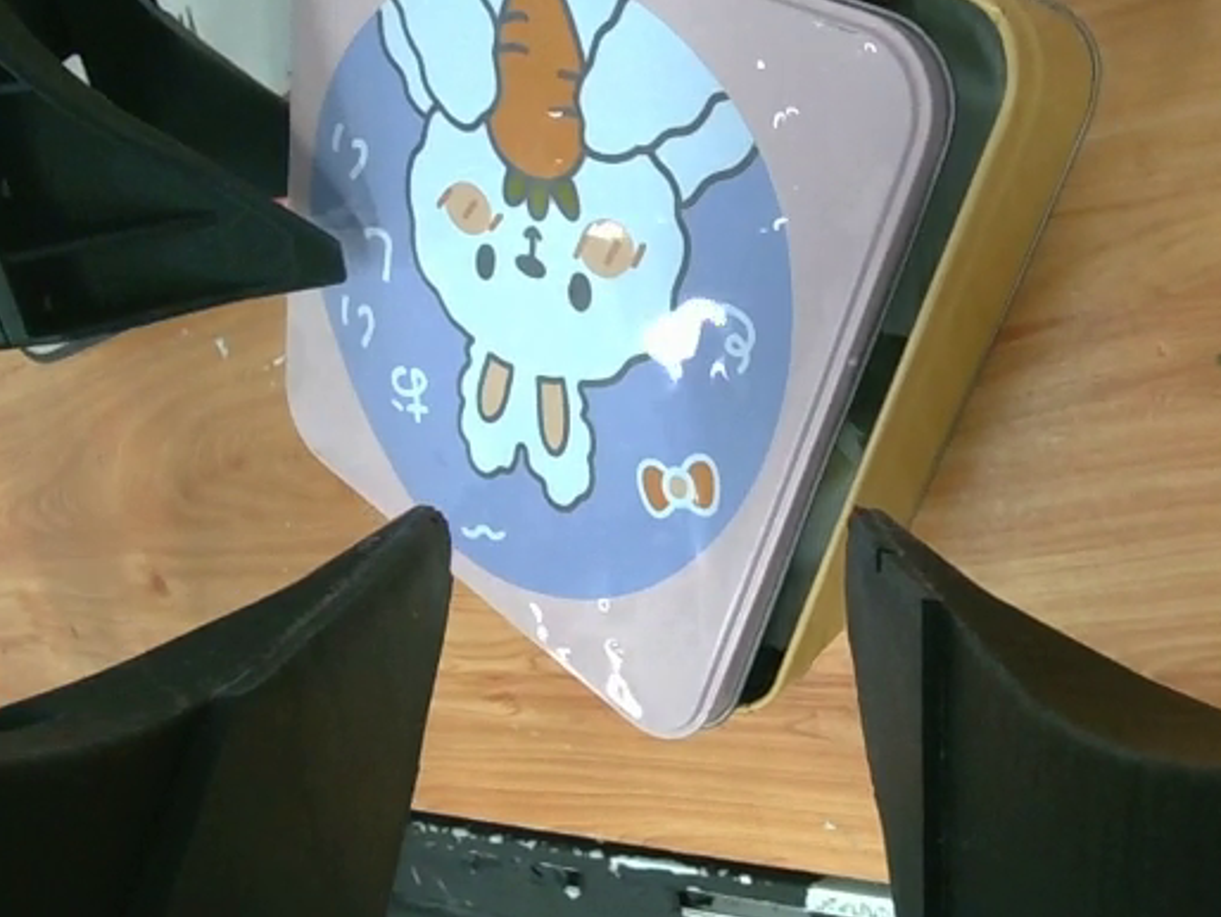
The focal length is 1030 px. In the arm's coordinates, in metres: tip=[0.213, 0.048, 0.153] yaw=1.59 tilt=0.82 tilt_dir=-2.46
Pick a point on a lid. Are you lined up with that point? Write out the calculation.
Lid: pixel (616, 131)
Spot straight below the gripper: (882, 405)
Offset right in the picture ~ -0.064 m
Offset up in the picture ~ 0.056 m
Picture right, in the arm's axes = (cos(yaw), sin(yaw)) = (cos(1.59), sin(1.59)) = (-0.019, 1.000)
Picture up, in the arm's axes = (-sin(yaw), cos(yaw)) = (-1.000, -0.019)
Move = offset right * picture right + offset up * picture up = -0.064 * (-0.019, 1.000) + 0.056 * (-1.000, -0.019) = (-0.055, -0.065) m
Goal = tip + move = (0.213, 0.048) + (-0.055, -0.065) = (0.158, -0.017) m
Length of the move = sqrt((-0.055)**2 + (-0.065)**2) = 0.085 m
Lined up (within 0.02 m)? 0.085 >= 0.02, so no
